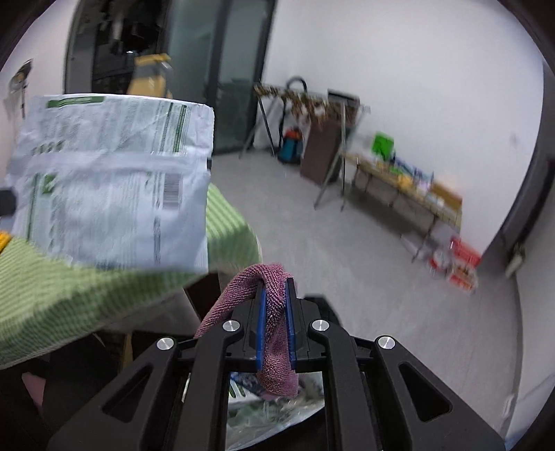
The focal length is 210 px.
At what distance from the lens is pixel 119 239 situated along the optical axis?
102mm

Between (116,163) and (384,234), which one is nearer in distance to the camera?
(116,163)

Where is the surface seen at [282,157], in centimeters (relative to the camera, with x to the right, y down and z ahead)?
(8.1, -92.3, 259.4)

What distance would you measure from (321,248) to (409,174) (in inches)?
41.96

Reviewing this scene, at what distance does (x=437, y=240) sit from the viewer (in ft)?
5.37

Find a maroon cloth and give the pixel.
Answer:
(274,333)

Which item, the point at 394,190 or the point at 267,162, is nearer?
the point at 394,190

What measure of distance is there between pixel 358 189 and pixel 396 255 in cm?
99.2

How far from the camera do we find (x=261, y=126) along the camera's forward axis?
8.506 feet

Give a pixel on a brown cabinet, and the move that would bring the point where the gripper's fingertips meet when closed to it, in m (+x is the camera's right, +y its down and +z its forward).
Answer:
(321, 153), offset (0.461, -0.831, 1.928)

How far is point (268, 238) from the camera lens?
4.788 feet

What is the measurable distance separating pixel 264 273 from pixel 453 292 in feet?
6.29

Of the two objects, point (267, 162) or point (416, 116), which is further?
point (267, 162)

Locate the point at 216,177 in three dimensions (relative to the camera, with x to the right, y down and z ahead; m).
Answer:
(-0.602, -0.542, 2.068)

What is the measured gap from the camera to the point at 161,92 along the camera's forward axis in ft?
1.25

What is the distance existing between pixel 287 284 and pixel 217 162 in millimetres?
2511

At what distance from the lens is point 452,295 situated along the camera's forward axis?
1227mm

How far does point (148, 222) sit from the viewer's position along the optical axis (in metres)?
0.12

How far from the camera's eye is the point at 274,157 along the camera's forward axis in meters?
2.71
